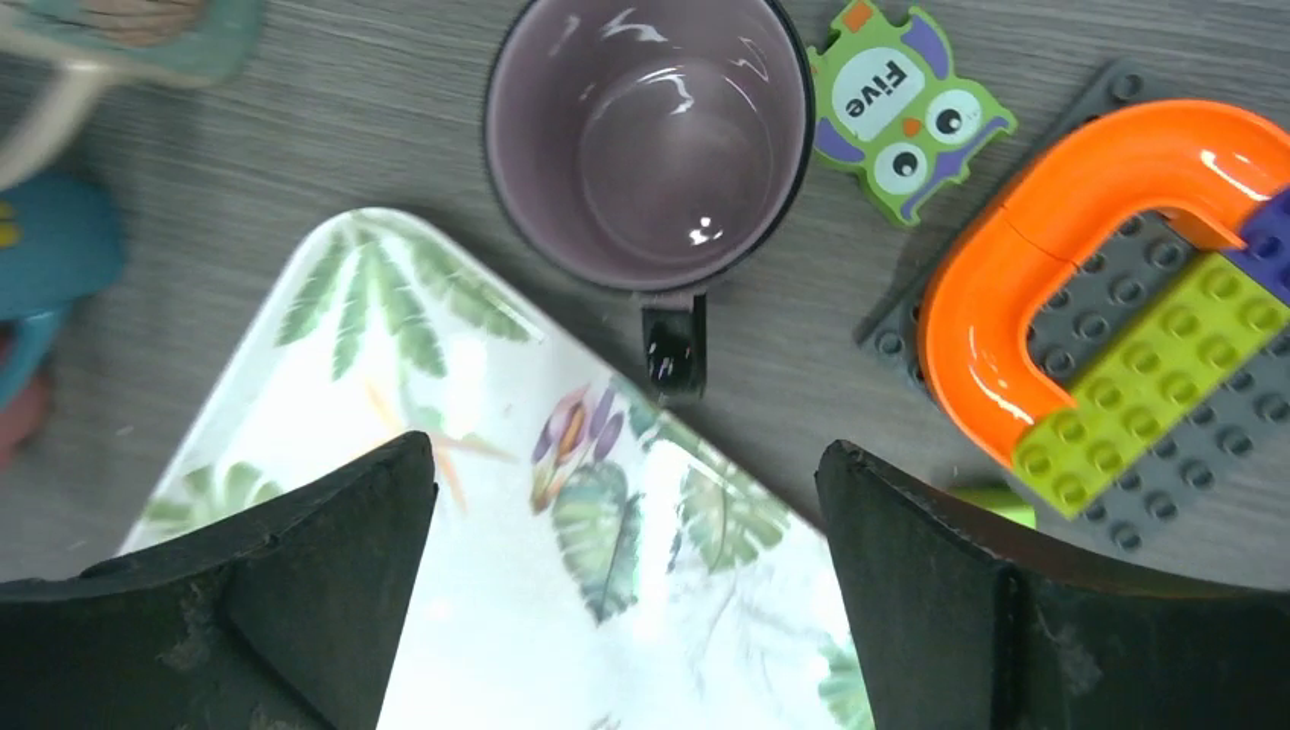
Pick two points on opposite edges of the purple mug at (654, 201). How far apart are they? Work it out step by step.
True span ~ 7.9 cm
Opposite edges: (498, 201), (793, 201)
Span in the image = 793 - 498 = 295 px
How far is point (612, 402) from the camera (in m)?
0.270
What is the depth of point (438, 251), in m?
0.272
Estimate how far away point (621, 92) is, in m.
0.245
